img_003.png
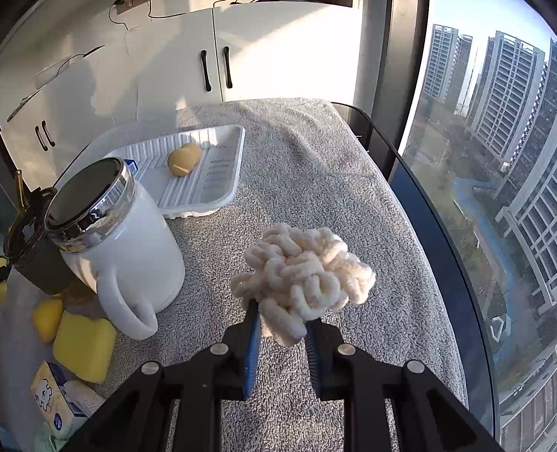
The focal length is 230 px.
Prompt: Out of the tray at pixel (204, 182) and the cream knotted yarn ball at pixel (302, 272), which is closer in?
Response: cream knotted yarn ball

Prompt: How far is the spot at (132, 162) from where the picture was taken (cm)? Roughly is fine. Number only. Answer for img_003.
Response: 31

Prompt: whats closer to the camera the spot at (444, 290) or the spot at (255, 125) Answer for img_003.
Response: spot at (444, 290)

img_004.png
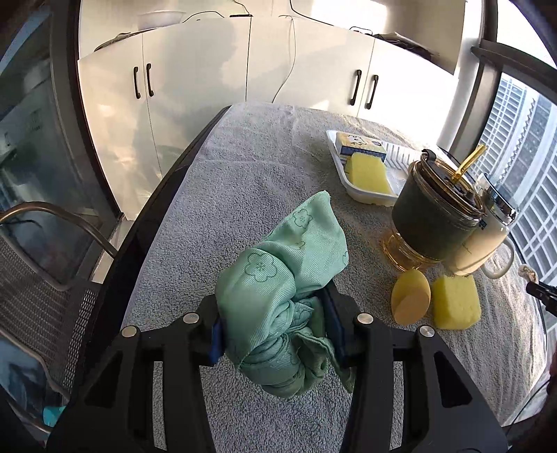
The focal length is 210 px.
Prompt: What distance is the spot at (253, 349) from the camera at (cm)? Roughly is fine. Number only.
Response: 8

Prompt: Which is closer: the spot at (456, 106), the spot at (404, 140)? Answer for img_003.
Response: spot at (456, 106)

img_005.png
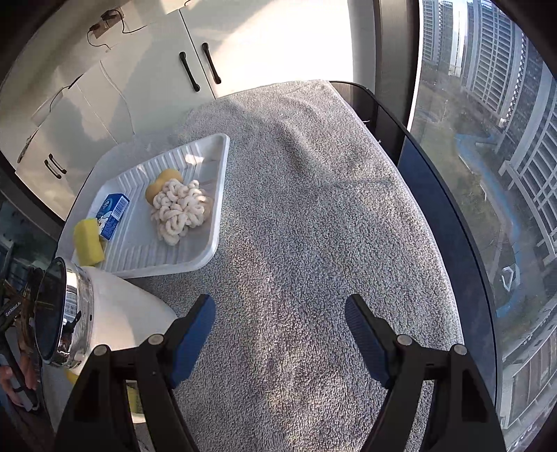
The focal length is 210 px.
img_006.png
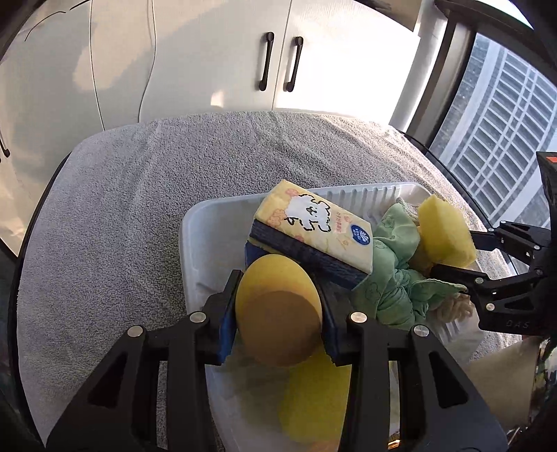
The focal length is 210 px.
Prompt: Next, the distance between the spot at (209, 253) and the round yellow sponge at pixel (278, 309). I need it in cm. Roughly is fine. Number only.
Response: 8

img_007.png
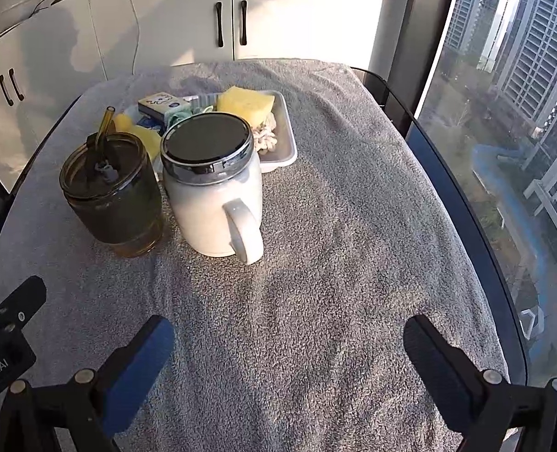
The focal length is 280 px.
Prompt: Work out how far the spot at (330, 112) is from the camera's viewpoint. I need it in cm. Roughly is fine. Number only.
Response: 44

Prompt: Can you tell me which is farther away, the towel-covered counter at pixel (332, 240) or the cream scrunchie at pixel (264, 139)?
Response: cream scrunchie

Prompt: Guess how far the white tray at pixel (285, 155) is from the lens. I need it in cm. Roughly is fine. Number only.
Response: 33

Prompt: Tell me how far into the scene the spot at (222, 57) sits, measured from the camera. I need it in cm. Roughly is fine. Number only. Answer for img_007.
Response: 65

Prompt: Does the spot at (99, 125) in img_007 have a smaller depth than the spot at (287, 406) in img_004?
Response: No.

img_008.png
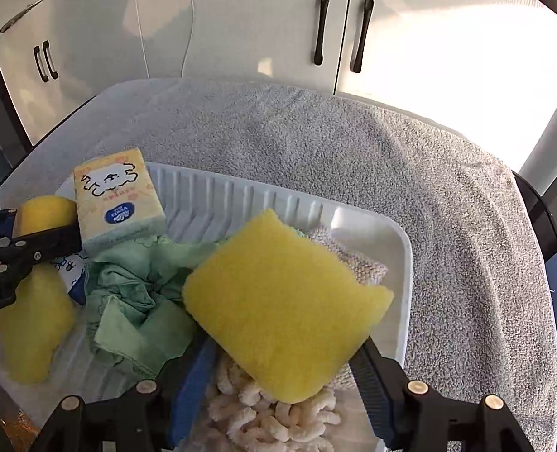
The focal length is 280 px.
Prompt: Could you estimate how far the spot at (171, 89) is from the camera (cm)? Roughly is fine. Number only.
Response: 36

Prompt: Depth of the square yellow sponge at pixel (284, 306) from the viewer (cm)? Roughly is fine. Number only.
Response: 10

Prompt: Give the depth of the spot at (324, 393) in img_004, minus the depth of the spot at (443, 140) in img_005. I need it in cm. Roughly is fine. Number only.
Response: -34

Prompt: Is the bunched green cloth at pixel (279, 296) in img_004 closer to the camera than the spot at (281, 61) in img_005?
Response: Yes.

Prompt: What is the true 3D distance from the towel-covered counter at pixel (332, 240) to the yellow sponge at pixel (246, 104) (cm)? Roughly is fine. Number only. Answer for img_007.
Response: 21

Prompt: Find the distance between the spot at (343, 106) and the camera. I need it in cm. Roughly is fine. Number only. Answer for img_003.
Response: 51

